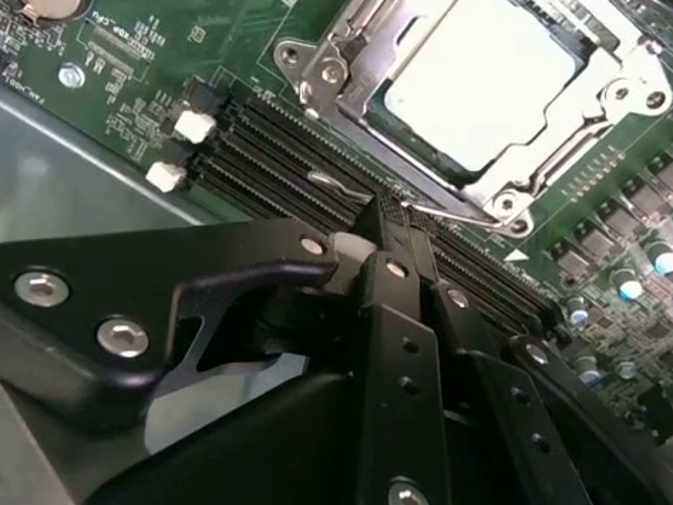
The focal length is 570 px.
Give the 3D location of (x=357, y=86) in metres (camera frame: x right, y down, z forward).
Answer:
(0.006, -0.048, 0.164)

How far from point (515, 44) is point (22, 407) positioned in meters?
0.142

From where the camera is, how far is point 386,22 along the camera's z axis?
0.505 ft

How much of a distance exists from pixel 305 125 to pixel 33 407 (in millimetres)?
129

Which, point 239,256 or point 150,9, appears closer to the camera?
point 239,256

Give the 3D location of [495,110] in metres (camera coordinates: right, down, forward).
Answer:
(0.046, -0.041, 0.163)

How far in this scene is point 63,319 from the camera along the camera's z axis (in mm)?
68

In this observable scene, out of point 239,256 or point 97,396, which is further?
point 239,256

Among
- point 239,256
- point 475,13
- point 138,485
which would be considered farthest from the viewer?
point 475,13

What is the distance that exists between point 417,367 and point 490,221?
0.115m

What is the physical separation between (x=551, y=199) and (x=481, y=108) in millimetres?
44

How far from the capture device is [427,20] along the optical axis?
0.152 metres

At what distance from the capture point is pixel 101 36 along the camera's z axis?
17.0 cm

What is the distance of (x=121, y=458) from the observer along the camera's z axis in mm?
67

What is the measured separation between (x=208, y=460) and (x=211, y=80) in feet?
0.448

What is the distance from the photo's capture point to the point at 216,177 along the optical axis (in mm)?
188

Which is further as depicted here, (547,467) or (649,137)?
(649,137)

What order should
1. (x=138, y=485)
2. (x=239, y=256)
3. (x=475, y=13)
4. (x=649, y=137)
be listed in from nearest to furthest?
(x=138, y=485)
(x=239, y=256)
(x=475, y=13)
(x=649, y=137)

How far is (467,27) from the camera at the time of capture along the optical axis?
0.496 ft

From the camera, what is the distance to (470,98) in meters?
0.162

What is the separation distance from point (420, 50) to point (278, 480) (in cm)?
12.6

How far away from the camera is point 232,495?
0.062m

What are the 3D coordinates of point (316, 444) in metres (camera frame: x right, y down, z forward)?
(-0.003, 0.025, 0.073)
